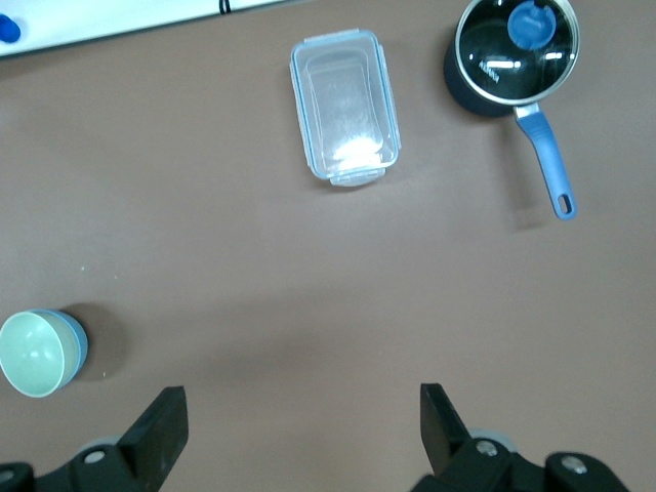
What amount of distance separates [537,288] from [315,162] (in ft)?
1.37

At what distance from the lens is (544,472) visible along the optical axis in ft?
0.33

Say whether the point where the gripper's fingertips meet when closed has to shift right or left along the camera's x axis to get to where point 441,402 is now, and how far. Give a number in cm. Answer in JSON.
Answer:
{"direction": "right", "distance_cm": 4.7}

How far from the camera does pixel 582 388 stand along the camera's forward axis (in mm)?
655

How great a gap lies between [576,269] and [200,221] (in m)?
0.63

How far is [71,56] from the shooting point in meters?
0.66

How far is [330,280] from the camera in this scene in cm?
66.1

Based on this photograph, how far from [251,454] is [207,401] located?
0.12 metres

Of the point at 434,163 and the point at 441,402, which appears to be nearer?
the point at 441,402

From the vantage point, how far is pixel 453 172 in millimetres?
645

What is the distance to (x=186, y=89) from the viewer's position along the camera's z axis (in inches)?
25.68

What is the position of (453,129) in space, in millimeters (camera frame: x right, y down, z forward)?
(199, -191, 641)

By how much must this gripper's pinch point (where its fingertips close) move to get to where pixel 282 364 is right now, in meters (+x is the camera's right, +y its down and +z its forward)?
(-0.071, 0.138, 0.508)

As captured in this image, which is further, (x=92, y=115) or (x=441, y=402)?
(x=92, y=115)

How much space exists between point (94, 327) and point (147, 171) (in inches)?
11.20

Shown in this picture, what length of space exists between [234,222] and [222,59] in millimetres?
268

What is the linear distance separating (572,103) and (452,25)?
0.23m

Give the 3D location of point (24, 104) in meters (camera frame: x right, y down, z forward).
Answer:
(-0.517, -0.242, 0.663)

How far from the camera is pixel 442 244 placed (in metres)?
0.65

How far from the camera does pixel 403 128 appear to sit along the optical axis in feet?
2.11

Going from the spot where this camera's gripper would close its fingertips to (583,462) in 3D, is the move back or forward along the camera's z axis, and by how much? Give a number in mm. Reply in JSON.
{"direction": "back", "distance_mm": 70}

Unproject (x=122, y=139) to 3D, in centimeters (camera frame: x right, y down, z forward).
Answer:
(-34.9, -18.1, 66.1)

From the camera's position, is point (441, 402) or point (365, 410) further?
point (365, 410)

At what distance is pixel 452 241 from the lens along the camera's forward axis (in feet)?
2.13

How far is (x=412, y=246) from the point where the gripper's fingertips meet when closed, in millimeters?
515
